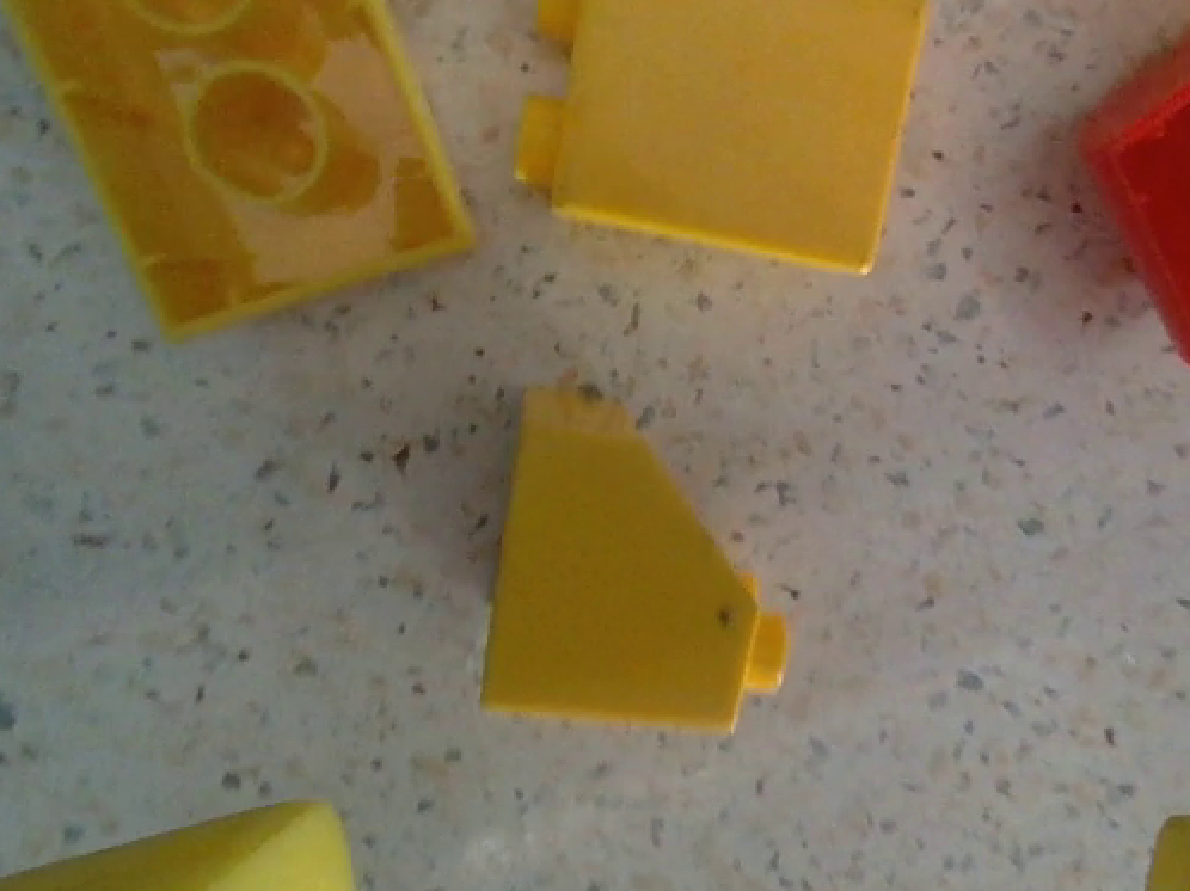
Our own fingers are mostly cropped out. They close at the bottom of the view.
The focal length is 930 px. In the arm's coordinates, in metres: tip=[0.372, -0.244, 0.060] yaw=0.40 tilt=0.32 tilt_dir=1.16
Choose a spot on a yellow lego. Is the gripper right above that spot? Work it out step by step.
Yellow lego: at (730, 113)
Spot straight below the gripper: (673, 674)
Error right in the image ≈ 0.005 m
Error up in the image ≈ 0.074 m
Image right, in the arm's axes = (cos(yaw), sin(yaw)) = (cos(0.40), sin(0.40)) = (0.921, 0.389)
Image up, in the arm's axes = (-sin(yaw), cos(yaw)) = (-0.389, 0.921)
Move = error right * image right + error up * image up = 0.005 * (0.921, 0.389) + 0.074 * (-0.389, 0.921) = (-0.024, 0.070) m
Goal = tip + move = (0.372, -0.244) + (-0.024, 0.070) = (0.348, -0.174) m
Length of the move = sqrt((-0.024)^2 + 0.070^2) = 0.074 m
Lined up (within 0.02 m)? 0.074 >= 0.02, so no
